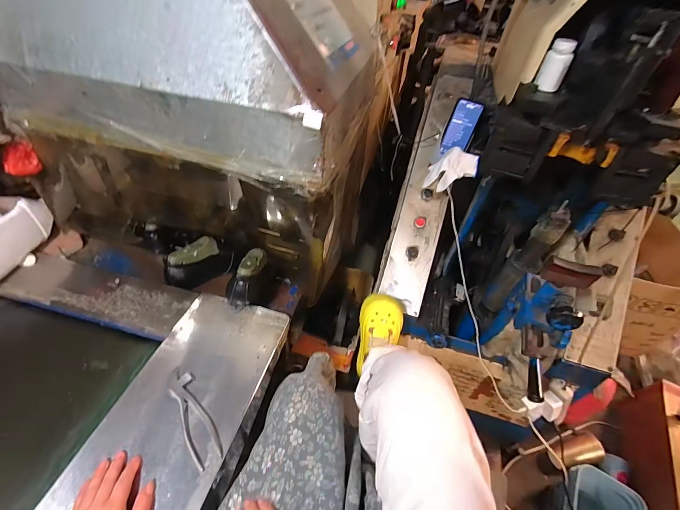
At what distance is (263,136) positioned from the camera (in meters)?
0.615

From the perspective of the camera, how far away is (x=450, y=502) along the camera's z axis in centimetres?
38.6

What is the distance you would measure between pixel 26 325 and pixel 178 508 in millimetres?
523

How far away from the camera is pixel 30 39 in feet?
2.008

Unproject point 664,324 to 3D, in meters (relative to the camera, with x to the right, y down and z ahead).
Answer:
(1.135, 0.243, 1.185)

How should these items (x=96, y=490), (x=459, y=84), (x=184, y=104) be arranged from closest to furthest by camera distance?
(x=96, y=490), (x=184, y=104), (x=459, y=84)

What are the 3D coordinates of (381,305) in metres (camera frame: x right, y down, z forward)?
(0.105, 0.128, 0.864)

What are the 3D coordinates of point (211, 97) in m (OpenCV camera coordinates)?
(-0.222, -0.273, 0.586)

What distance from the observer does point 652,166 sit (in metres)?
0.705

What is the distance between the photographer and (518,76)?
0.761m

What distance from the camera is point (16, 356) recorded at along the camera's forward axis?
26.44 inches

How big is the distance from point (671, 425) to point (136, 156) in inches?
77.36

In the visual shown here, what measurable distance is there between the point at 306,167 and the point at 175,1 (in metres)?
0.328

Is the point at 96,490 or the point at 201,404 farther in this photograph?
the point at 201,404

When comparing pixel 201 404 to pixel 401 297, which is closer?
pixel 201 404

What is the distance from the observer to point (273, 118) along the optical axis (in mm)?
584

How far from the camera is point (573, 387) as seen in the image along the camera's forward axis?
0.955 m

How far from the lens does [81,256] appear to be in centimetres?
95.2

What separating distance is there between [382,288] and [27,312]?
848mm

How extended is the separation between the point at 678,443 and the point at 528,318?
1146 mm

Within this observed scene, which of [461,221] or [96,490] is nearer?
[96,490]

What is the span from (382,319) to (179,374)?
0.468 meters

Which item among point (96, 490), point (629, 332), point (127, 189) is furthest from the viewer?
point (629, 332)
